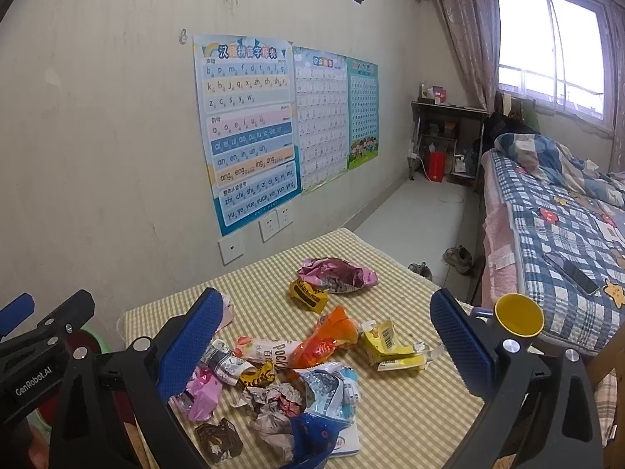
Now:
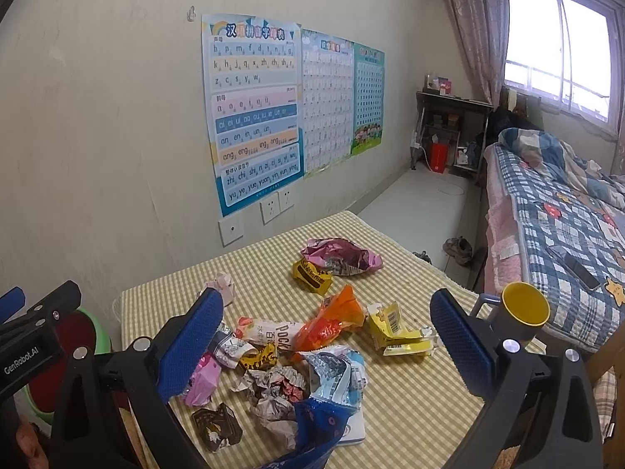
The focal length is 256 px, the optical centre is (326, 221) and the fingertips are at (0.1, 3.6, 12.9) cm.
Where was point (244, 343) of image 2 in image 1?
[243, 362]
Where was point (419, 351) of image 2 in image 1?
[413, 365]
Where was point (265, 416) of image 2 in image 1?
[264, 430]
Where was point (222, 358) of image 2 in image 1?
[222, 376]
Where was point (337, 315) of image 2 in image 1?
[331, 334]
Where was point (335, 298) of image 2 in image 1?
[328, 318]
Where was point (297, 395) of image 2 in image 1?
[294, 410]
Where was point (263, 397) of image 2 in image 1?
[262, 412]
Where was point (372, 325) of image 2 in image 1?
[366, 342]
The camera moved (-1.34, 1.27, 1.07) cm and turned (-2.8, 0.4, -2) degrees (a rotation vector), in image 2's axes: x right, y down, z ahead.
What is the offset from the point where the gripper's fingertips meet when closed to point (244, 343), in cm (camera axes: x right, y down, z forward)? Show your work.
Match in image 1: (243, 362)
Lens distortion: too large to triangulate
Depth by eye ≈ 26.7 cm
Right of the camera ≈ -9.7 cm
Down from the camera ≈ 14.5 cm
From the fingertips = (right, down, depth) − fingertips = (-9.7, 14.5, 26.7) − (0.1, 3.6, 12.9) = (-9.8, 10.9, 13.8) cm
Would the fingertips close on that exact spot? no
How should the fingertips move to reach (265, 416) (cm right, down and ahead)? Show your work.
Match in image 1: (264, 430)
Lens distortion: too large to triangulate
Depth by eye ≈ 20.5 cm
Right of the camera ≈ -6.4 cm
Down from the camera ≈ 20.5 cm
From the fingertips = (right, down, depth) − fingertips = (-6.4, 20.5, 20.5) − (0.1, 3.6, 12.9) = (-6.5, 16.9, 7.6) cm
Would the fingertips close on that exact spot? no
